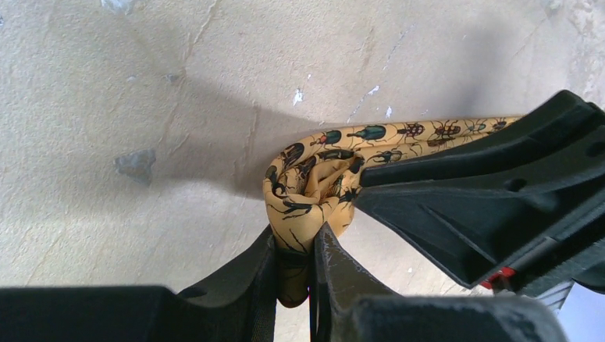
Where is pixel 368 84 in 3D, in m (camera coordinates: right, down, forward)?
(0.040, -0.052, 0.202)

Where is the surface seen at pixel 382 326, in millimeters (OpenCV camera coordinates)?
(8, 15, 31)

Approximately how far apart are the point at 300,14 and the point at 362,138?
0.257 feet

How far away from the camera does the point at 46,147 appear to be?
132mm

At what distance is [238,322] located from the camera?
5.9cm

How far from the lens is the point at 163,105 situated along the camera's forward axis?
5.83 inches

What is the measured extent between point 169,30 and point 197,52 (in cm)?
1.4

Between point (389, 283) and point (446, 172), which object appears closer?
point (446, 172)

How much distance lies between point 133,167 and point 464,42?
22.5 cm

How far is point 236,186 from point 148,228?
4.7 centimetres

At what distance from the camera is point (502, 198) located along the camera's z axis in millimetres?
157

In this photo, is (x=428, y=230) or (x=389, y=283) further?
(x=389, y=283)

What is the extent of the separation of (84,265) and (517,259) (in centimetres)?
20.5

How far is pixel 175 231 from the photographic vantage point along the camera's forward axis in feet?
0.56

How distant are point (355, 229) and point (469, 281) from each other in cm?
8.9

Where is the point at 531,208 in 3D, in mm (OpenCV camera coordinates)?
(108, 18, 152)

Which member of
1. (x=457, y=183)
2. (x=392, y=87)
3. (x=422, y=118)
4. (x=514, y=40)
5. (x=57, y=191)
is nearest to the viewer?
(x=57, y=191)

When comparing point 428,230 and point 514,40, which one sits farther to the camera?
point 514,40

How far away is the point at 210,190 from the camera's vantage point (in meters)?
0.17

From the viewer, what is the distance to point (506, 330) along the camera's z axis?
1.20 inches

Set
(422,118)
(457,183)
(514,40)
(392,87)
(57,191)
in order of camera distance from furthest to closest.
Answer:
(514,40)
(422,118)
(392,87)
(457,183)
(57,191)

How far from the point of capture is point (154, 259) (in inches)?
6.79

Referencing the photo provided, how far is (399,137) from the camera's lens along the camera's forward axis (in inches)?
8.39
